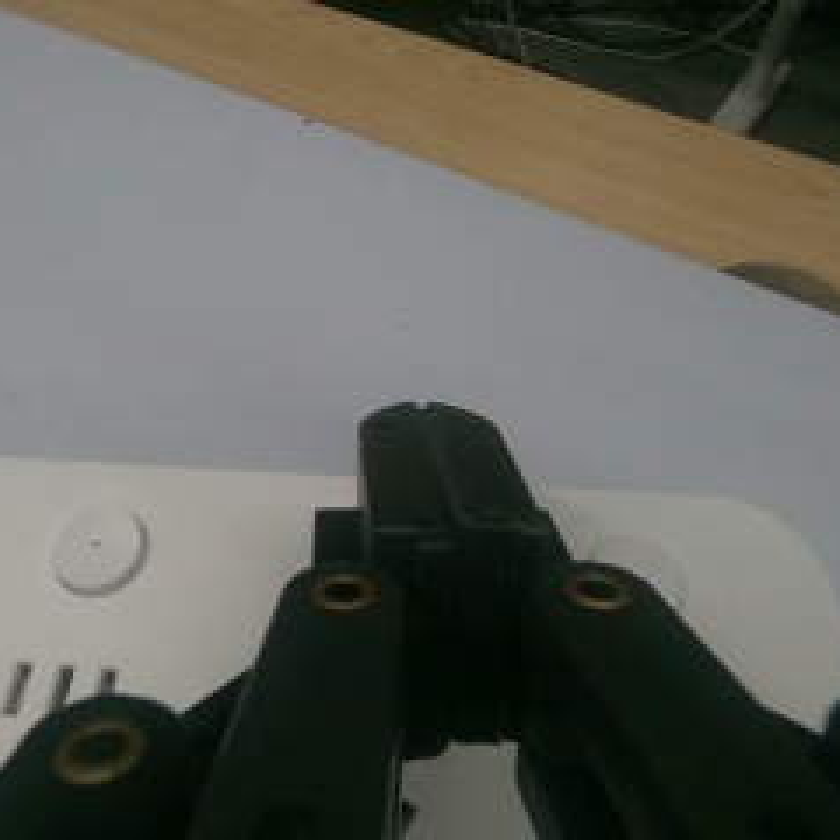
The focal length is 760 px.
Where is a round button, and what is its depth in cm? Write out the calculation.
Location: (99, 544)
Endpoints: (54, 551), (145, 551)
Size in pixels = 145 - 54 = 91 px
True size ≈ 1.5 cm
Depth = focal length * true size / size in pixels = 760 * 1.5 / 91 = 12.5 cm
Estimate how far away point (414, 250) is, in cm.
20.9
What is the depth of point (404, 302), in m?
0.198
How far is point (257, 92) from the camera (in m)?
0.290
